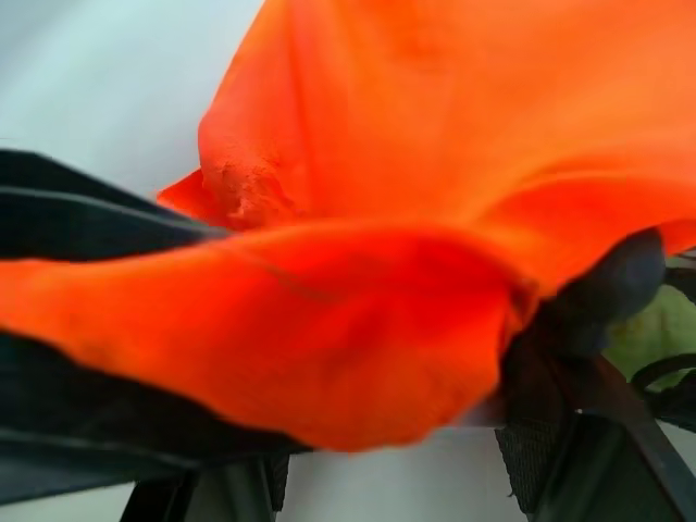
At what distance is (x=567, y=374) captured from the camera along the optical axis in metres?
0.062

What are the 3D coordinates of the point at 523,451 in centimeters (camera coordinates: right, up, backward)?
(2.9, -3.1, -6.9)

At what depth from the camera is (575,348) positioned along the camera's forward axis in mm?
64

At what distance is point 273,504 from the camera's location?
0.075 metres

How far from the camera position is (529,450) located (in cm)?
6.7

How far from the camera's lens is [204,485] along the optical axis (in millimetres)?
61

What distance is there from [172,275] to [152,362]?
1.2 centimetres

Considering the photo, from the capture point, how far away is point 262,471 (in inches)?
2.74

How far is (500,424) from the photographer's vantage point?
72 millimetres

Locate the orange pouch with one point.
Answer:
[435,143]

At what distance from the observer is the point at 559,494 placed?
6.4 cm

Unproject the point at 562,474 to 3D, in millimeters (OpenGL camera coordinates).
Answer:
(32, -31, -62)
